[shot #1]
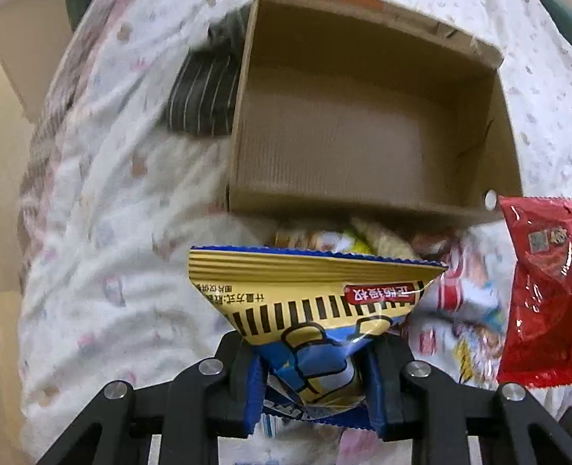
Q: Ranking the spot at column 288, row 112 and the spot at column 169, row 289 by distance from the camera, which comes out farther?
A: The spot at column 288, row 112
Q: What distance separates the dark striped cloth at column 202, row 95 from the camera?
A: 30.5 centimetres
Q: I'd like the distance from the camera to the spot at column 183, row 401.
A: 6.5 centimetres
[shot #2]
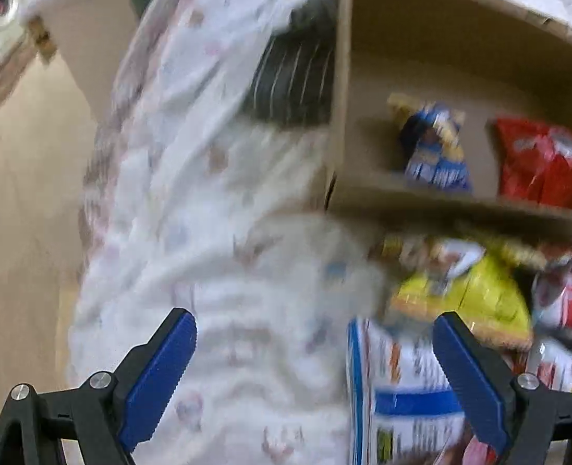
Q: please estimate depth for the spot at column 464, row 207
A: 17.7 centimetres
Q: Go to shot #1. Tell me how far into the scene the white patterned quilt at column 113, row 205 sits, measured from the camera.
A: 28.0 centimetres
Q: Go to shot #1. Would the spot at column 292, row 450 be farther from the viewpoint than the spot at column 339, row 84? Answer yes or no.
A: No
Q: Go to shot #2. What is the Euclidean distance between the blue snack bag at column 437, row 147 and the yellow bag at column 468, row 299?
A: 12.6 centimetres
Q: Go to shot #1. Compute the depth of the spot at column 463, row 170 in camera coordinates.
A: 34.8 centimetres
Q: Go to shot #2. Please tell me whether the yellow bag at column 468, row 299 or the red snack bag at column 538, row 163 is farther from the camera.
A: The red snack bag
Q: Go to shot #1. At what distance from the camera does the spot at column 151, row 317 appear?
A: 24.1 centimetres
